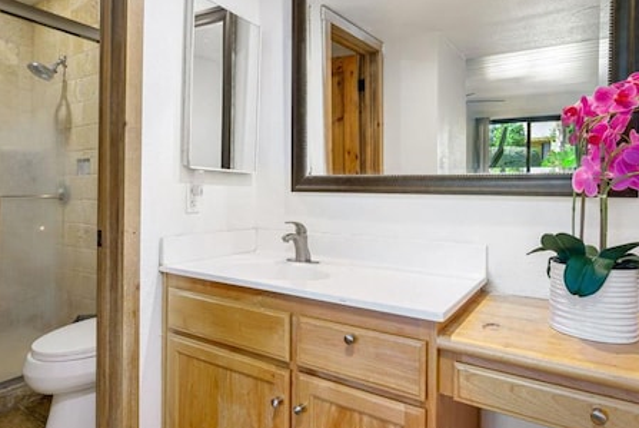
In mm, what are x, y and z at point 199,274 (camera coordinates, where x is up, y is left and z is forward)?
(-206, 421, 1456)

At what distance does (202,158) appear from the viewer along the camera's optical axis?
5.51 feet

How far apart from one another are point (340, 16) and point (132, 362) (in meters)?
1.58

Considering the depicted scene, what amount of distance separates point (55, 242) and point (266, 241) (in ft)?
4.62

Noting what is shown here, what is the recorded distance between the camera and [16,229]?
89.0 inches

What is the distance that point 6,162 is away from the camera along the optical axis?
87.7 inches

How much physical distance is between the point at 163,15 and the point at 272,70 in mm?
576

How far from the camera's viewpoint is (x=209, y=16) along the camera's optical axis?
1662 mm

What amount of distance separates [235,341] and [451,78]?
1199 millimetres

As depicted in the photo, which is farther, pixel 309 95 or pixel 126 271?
pixel 309 95

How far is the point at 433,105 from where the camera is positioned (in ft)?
5.29

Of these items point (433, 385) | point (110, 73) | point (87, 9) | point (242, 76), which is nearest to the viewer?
point (433, 385)

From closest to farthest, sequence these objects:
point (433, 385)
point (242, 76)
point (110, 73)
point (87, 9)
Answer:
point (433, 385) < point (110, 73) < point (242, 76) < point (87, 9)

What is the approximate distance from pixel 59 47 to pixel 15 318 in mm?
1583

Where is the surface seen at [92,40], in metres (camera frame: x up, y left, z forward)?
(0.99, 1.30, 2.24)

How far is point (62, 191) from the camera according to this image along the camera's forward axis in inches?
94.6

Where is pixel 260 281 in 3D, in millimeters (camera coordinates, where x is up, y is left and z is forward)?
(-208, 189, 1341)

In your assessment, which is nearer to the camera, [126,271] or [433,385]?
[433,385]

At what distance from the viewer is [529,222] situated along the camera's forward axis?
1.48 meters

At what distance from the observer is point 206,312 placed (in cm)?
146

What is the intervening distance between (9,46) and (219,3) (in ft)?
4.77

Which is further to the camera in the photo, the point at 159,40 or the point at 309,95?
the point at 309,95

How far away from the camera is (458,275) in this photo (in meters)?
1.57
